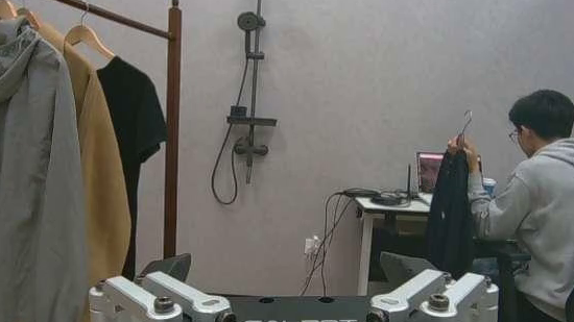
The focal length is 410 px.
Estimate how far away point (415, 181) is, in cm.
232.3
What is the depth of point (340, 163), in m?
2.331
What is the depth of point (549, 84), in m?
2.200
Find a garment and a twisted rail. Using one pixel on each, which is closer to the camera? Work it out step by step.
Garment: at (449, 214), depth ≈ 148.7 cm
Twisted rail: at (81, 4), depth ≈ 108.0 cm
Compare the depths: 108.0 < 148.7
Closer to the camera: twisted rail
